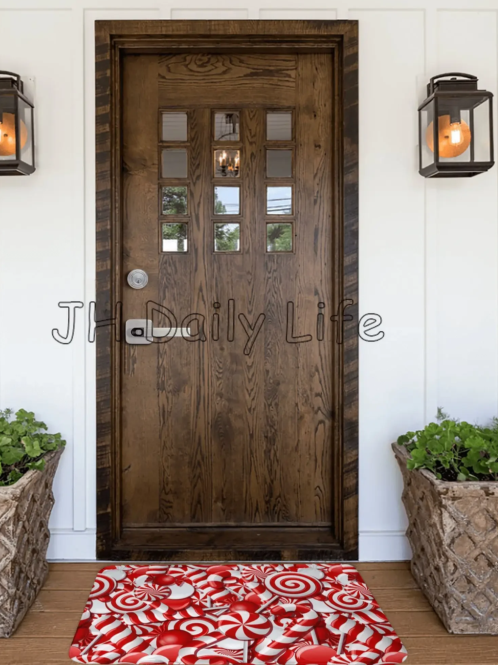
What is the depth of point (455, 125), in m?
2.008
